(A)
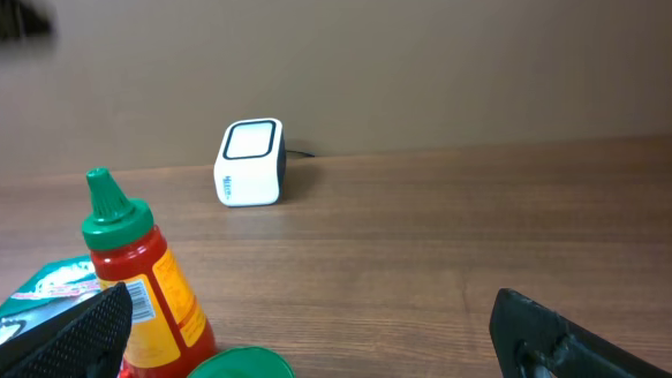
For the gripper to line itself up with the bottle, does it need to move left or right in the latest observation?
left
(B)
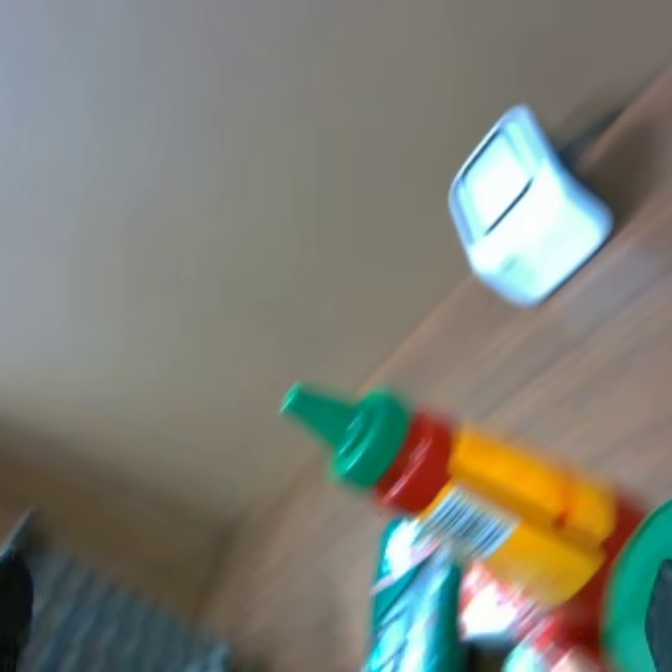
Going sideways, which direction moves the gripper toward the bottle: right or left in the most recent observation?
right
